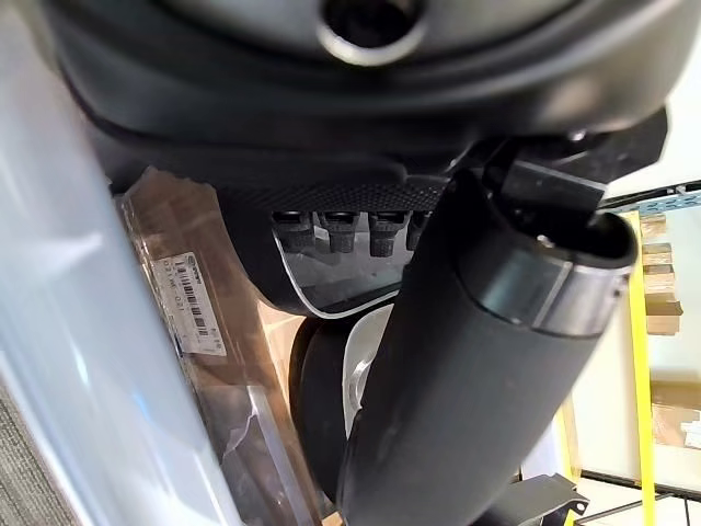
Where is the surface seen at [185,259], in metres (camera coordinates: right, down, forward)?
(-0.139, -0.015, 0.251)

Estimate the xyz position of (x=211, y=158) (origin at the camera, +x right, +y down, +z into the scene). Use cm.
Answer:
(-3.1, -2.3, 6.4)

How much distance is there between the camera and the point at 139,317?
16.6cm

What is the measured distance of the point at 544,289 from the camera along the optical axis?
61mm

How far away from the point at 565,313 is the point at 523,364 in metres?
0.013

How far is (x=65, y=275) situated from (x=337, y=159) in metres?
0.153

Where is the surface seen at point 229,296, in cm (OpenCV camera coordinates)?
(-9.8, 1.2, 23.3)

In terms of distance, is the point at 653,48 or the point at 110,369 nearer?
the point at 653,48

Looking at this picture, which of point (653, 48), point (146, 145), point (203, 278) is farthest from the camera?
point (203, 278)

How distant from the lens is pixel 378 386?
0.088m

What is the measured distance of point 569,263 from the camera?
0.191 ft

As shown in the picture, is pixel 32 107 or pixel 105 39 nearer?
pixel 105 39

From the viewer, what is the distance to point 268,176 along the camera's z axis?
2.71 inches

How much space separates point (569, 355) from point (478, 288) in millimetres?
23

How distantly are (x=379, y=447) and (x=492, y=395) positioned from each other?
0.036 m

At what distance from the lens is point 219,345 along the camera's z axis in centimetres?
25.2

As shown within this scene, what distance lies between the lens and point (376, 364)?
91mm

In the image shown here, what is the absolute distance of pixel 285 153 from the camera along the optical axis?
2.44 inches

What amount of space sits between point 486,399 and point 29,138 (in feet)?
0.640

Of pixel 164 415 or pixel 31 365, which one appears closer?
pixel 31 365

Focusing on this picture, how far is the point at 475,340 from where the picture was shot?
0.222 feet

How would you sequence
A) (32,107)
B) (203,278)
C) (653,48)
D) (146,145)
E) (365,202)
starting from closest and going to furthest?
1. (653,48)
2. (146,145)
3. (365,202)
4. (32,107)
5. (203,278)

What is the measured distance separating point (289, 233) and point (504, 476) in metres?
0.121
